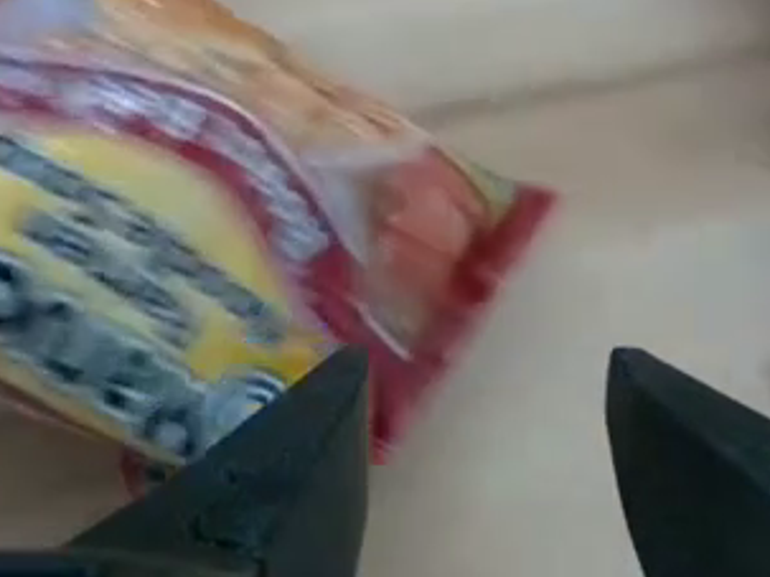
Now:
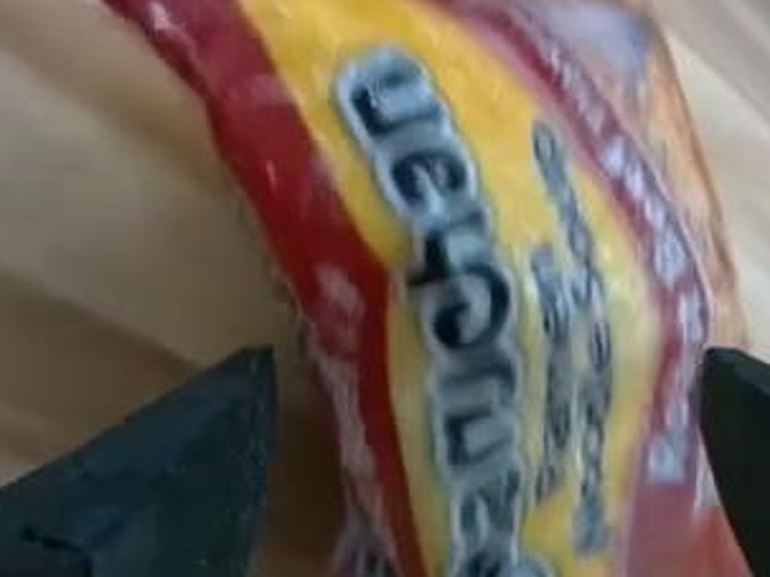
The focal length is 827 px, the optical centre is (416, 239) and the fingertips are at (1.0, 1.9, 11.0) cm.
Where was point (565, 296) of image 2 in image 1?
[71, 228]
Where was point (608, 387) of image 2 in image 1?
[182, 244]
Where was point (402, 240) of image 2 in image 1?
out of view
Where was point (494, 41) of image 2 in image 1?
out of view
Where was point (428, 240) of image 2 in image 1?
out of view
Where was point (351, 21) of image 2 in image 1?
out of view
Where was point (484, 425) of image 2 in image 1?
[74, 347]
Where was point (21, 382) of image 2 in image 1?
out of view
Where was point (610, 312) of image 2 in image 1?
[134, 204]
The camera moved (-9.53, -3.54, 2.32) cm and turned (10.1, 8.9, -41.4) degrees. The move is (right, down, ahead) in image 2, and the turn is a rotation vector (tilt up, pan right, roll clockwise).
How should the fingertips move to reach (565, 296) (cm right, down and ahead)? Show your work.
In image 1: (71, 228)
Lens distortion: small
With the camera's turn undone = (71, 228) rotated by (-10.1, -8.9, 41.4) degrees = (-24, 79)
Disparity in x = -24 - 565 = -589 px
Pixels from centre = -24 - 416 = -440 px
Depth = (focal length · move right - pixels from centre · move ahead) / disparity = (827 · (-9.53) - (-440) · 2.32) / (-589) = (-7881.31 - (-1020.8)) / (-589) = -6860.51 / (-589) = 11.6 cm
Right of the camera = (x - centre x) · depth / focal length = (565 - 416) · 11.6 / 827 = 2.1 cm
Down from the camera = (y - centre y) · depth / focal length = (296 - 239) · 11.6 / 827 = 0.8 cm
From the fingertips = (right, down, depth) - fingertips = (2.1, 0.8, 11.6) - (1.0, 1.9, 11.0) = (1.1, -1.1, 0.6) cm
Would the fingertips close on that exact spot? maybe
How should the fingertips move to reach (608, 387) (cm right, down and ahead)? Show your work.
In image 1: (182, 244)
Lens distortion: small
With the camera's turn undone = (182, 244) rotated by (-10.1, -8.9, 41.4) degrees = (55, 171)
Disparity in x = 55 - 608 = -553 px
Pixels from centre = 55 - 416 = -361 px
Depth = (focal length · move right - pixels from centre · move ahead) / disparity = (827 · (-9.53) - (-361) · 2.32) / (-553) = (-7881.31 - (-837.52)) / (-553) = -7043.79 / (-553) = 12.7 cm
Right of the camera = (x - centre x) · depth / focal length = (608 - 416) · 12.7 / 827 = 2.9 cm
Down from the camera = (y - centre y) · depth / focal length = (387 - 239) · 12.7 / 827 = 2.3 cm
From the fingertips = (right, down, depth) - fingertips = (2.9, 2.3, 12.7) - (1.0, 1.9, 11.0) = (1.9, 0.4, 1.7) cm
Would the fingertips close on that exact spot? no
